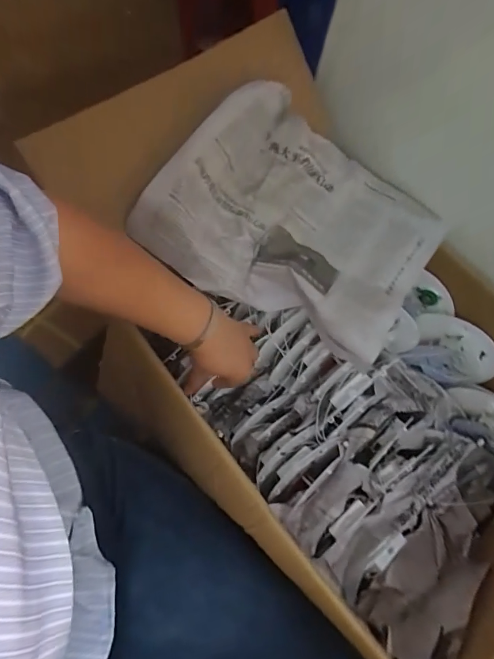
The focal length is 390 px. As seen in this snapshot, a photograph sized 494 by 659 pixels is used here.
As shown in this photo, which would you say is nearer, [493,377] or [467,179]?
[467,179]

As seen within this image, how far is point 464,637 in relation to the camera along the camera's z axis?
389mm

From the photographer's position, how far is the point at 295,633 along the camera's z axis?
15.61 inches

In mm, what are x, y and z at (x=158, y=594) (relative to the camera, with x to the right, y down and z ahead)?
(-82, 247, 367)

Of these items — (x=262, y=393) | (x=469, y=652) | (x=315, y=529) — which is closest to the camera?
(x=469, y=652)

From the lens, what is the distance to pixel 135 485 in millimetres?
418

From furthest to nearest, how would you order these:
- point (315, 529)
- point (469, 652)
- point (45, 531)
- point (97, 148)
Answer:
1. point (315, 529)
2. point (97, 148)
3. point (469, 652)
4. point (45, 531)

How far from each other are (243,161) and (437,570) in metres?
0.571

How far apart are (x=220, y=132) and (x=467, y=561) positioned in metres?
0.593

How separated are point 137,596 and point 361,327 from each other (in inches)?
14.07

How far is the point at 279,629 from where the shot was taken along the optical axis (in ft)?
1.295

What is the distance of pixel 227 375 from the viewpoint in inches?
16.98

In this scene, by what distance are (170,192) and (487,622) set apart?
0.536 meters

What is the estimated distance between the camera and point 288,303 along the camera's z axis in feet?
1.663

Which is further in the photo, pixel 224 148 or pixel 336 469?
pixel 336 469

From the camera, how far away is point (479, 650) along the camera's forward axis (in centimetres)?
36.4

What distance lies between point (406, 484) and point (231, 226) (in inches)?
16.77

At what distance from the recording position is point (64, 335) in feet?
2.584

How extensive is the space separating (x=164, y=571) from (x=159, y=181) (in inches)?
15.21

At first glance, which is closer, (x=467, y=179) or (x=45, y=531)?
(x=45, y=531)

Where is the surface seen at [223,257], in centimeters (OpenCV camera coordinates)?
(-2.7, -8.4, 45.6)

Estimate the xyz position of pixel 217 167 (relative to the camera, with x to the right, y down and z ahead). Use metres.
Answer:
(-0.034, -0.185, 0.449)

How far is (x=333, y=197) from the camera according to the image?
0.509 m
